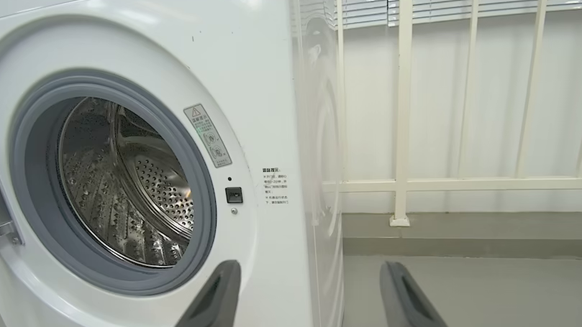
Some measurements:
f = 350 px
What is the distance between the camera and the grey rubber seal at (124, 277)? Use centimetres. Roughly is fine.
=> 57
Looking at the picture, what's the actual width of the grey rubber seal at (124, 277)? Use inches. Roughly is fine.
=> 13
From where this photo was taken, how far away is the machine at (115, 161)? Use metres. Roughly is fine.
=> 0.78
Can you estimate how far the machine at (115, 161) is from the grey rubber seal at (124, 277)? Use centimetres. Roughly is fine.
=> 33
